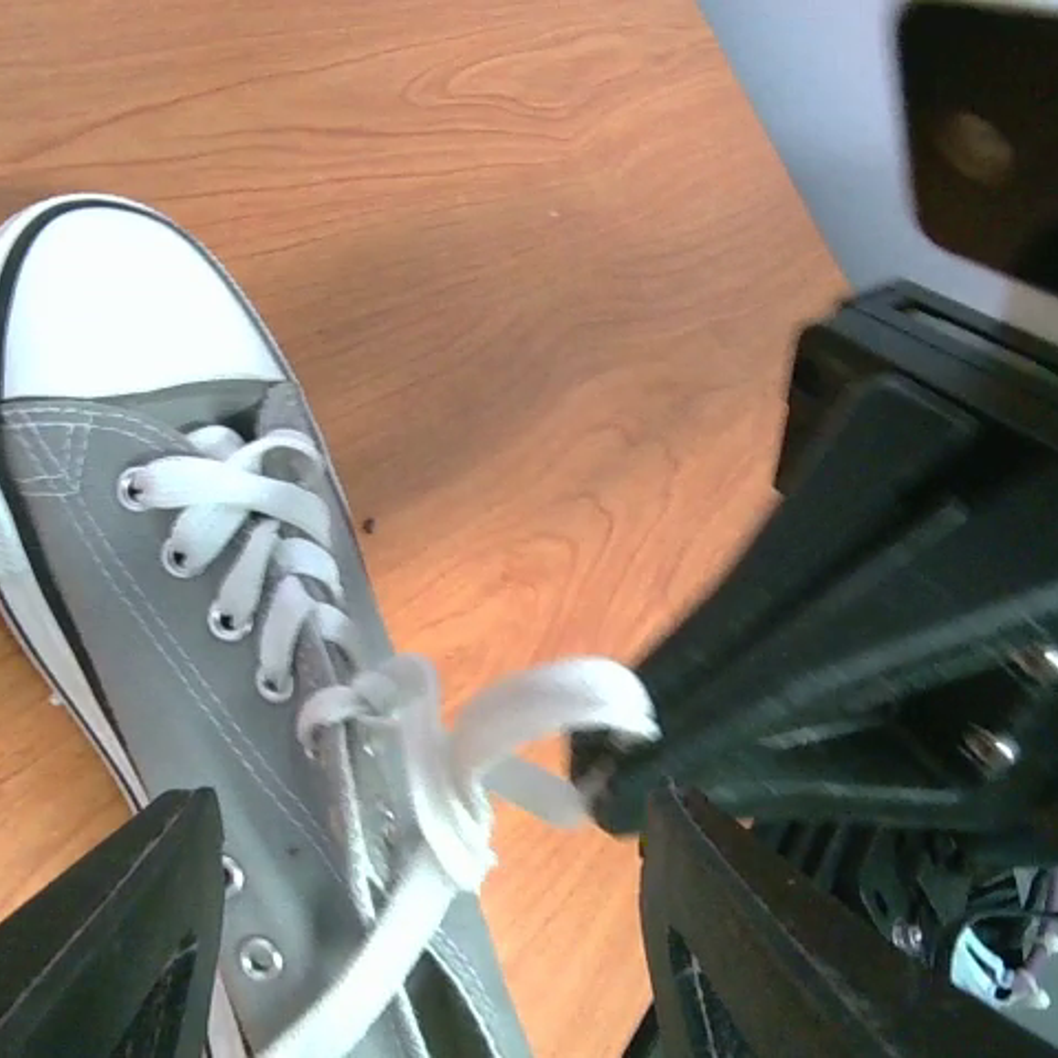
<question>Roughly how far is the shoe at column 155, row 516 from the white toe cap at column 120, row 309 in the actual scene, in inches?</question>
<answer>1.9 in.</answer>
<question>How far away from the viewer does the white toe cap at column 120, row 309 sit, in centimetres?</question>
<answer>19.0 cm.</answer>
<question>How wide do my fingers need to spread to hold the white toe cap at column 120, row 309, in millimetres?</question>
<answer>51 mm.</answer>
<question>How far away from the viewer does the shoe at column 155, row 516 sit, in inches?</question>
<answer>7.0 in.</answer>
